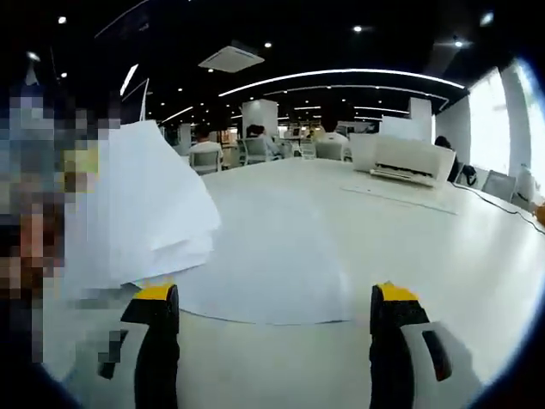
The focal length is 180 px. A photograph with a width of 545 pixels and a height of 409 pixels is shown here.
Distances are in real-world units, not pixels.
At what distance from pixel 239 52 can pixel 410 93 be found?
4.695m

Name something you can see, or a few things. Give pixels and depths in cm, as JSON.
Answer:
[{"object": "flat sheet", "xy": [265, 255], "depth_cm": 17.0}]

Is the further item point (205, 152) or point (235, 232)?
point (205, 152)

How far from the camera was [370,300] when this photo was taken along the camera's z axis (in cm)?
10.7

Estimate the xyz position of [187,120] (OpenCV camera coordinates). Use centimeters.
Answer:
(-250.2, -247.9, 452.4)

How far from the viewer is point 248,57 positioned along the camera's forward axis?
2376mm

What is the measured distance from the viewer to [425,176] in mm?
496

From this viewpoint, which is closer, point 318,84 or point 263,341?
point 263,341

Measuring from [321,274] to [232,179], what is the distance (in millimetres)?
421

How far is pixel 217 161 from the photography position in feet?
8.163

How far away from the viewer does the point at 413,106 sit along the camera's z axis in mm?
3391

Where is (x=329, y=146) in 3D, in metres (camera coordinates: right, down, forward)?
(0.777, -0.793, 2.296)

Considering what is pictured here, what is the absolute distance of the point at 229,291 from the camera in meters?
0.124

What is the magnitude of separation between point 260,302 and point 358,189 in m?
0.365

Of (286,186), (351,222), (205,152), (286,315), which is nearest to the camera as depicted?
(286,315)

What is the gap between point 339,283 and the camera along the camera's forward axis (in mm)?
129

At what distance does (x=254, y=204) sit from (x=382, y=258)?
21.5cm

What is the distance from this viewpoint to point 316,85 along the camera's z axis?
4.414 meters
